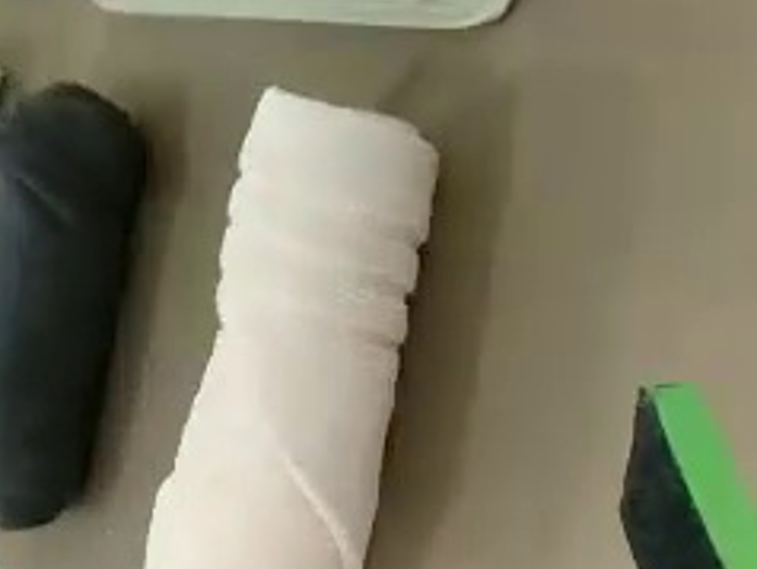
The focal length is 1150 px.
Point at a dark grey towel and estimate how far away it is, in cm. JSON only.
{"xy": [62, 157], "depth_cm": 52.1}
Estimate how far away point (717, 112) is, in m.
0.38
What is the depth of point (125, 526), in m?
0.52
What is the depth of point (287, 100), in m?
0.41
